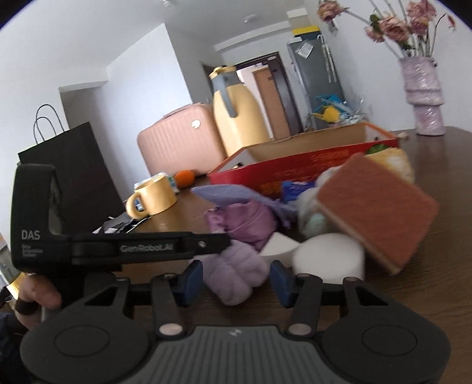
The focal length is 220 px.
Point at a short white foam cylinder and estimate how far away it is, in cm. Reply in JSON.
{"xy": [333, 258], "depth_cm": 15.8}
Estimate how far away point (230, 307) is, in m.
0.190
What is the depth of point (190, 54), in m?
2.760
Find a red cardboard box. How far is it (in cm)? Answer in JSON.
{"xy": [300, 157], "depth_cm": 32.5}
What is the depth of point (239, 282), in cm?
17.6
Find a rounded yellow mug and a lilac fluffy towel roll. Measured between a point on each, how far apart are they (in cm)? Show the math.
Rounded yellow mug: pixel (156, 195), depth ≈ 52.2 cm
Lilac fluffy towel roll: pixel (232, 273), depth ≈ 17.7 cm
Offset across the image ≈ 21.6 cm
Depth offset = 52.2 − 17.7 = 34.5 cm
Distance = √(offset across the image² + depth offset²) = √(21.6² + 34.5²) = 40.7 cm
